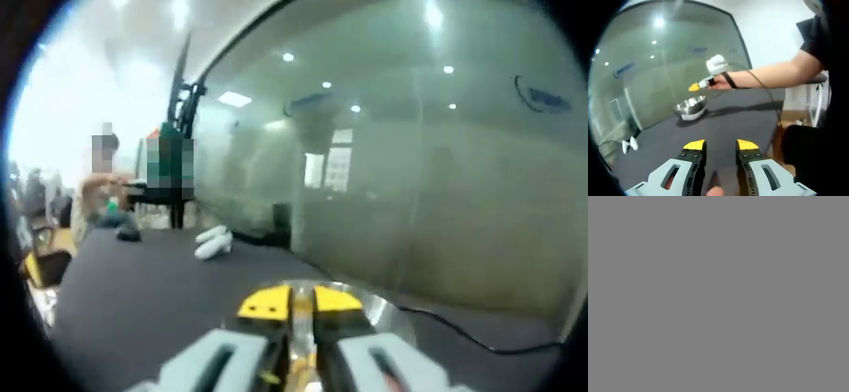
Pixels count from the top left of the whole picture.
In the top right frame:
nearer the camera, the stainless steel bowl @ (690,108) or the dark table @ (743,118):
dark table
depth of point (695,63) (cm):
79.9
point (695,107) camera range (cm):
38.4
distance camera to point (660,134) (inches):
13.7
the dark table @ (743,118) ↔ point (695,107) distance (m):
0.215
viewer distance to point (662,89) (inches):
23.6
